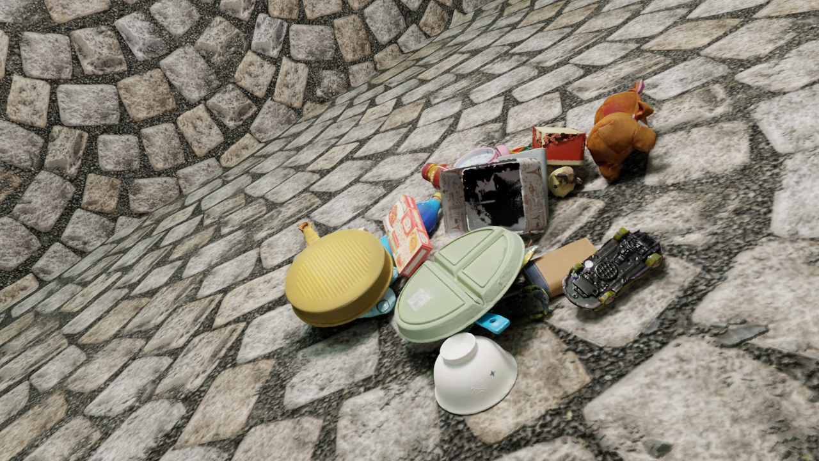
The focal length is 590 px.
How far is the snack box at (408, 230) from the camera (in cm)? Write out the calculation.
Endpoints: (397, 202), (417, 268)
Actual size: about 12.7 cm
Size in the image = sqrt((417 - 397)^2 + (268 - 202)^2) = 69 px
Depth = focal length * actual size / size in the image = 590 * 12.7 / 69 = 108.6 cm
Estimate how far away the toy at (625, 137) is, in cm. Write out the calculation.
Endpoints: (585, 146), (653, 109)
Actual size: about 14.1 cm
Size in the image = sqrt((653 - 585)^2 + (146 - 109)^2) = 77 px
Depth = focal length * actual size / size in the image = 590 * 14.1 / 77 = 108.0 cm
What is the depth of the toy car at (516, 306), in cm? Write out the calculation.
Endpoints: (475, 324), (548, 295)
Actual size: about 11.3 cm
Size in the image = sqrt((548 - 475)^2 + (324 - 295)^2) = 79 px
Depth = focal length * actual size / size in the image = 590 * 11.3 / 79 = 84.4 cm
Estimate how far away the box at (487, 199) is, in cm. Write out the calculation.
Endpoints: (440, 192), (547, 192)
Actual size: about 18.7 cm
Size in the image = 547 - 440 = 107 px
Depth = focal length * actual size / size in the image = 590 * 18.7 / 107 = 103.1 cm
